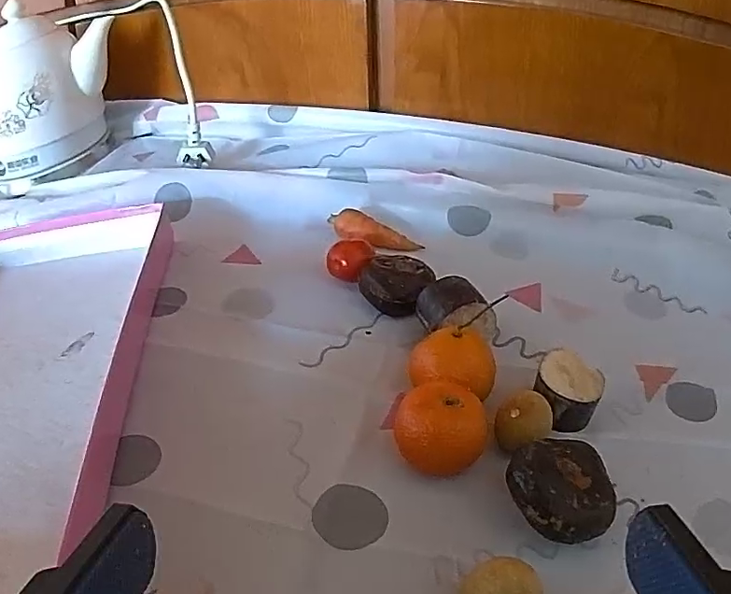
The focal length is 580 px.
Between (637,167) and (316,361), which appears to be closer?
(316,361)

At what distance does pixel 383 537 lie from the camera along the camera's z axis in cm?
21.0

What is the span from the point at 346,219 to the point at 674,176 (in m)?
0.306

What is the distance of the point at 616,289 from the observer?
35.1 cm

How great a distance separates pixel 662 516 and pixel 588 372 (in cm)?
17.3

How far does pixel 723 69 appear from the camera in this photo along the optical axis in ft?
1.344

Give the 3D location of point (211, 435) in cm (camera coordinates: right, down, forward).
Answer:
(-7.1, 6.3, 25.2)

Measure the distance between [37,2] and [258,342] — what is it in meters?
0.598

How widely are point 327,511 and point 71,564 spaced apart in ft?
0.490

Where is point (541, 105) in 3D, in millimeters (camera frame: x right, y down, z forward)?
(159, -178, 489)

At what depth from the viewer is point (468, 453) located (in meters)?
0.224

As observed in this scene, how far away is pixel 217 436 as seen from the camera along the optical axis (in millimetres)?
252

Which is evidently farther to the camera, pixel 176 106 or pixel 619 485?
pixel 176 106

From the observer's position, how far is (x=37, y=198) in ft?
1.531

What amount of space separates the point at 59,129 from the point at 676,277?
21.99 inches

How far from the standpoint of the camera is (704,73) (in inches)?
16.51

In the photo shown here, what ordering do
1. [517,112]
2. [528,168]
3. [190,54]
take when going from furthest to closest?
1. [190,54]
2. [517,112]
3. [528,168]

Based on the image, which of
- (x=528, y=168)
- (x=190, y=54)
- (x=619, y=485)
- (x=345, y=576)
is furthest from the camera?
(x=190, y=54)

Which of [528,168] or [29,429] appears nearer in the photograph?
[29,429]

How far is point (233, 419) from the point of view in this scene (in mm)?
260

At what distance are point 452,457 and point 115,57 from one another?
59.7 cm

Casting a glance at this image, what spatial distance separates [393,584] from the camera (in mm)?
192

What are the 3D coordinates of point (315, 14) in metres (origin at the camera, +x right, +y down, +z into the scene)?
(-0.050, -0.272, 0.505)
